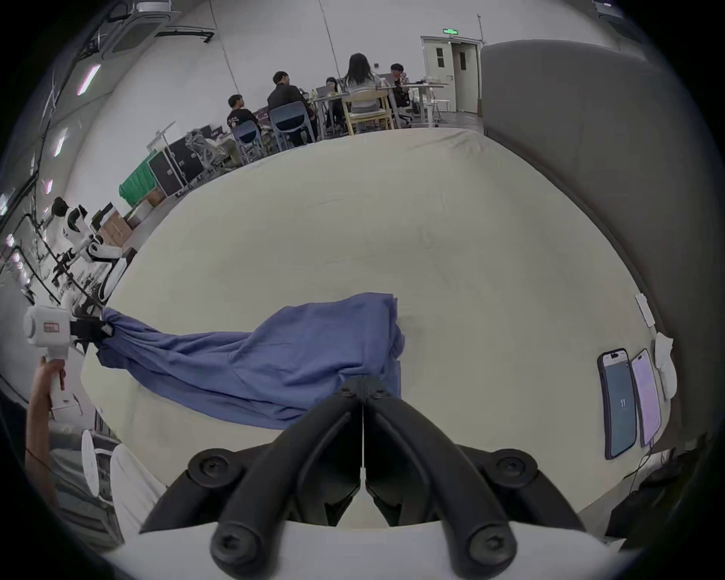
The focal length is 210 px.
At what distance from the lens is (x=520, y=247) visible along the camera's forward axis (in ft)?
1.06

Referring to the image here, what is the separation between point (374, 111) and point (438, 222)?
8.630ft

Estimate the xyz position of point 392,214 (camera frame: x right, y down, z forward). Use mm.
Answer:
(65, -160, 433)

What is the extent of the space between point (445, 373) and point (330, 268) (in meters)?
0.25

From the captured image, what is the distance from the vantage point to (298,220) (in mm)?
490

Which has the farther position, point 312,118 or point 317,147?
point 312,118

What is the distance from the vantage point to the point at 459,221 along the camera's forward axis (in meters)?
0.39

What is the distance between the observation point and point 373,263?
35.7 cm

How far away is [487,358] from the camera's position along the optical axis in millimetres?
229

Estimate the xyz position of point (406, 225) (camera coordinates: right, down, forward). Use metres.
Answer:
(0.088, -0.128, 0.405)

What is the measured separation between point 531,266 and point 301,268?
41.1 centimetres

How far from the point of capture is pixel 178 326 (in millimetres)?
359

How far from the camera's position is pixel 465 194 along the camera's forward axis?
447mm

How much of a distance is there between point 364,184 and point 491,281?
1.373 feet

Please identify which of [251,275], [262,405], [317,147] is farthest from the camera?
[317,147]

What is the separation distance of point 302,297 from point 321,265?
0.232ft

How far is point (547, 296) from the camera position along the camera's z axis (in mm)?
256

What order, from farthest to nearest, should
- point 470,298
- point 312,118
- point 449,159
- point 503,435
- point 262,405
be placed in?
point 312,118 > point 449,159 > point 470,298 > point 262,405 > point 503,435

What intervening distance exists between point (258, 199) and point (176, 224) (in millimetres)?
603

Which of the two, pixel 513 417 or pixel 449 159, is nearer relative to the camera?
pixel 513 417

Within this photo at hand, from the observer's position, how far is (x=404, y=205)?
448 mm

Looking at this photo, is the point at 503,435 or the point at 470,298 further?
the point at 470,298

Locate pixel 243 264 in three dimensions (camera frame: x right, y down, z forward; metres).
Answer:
(-0.264, -0.057, 0.430)
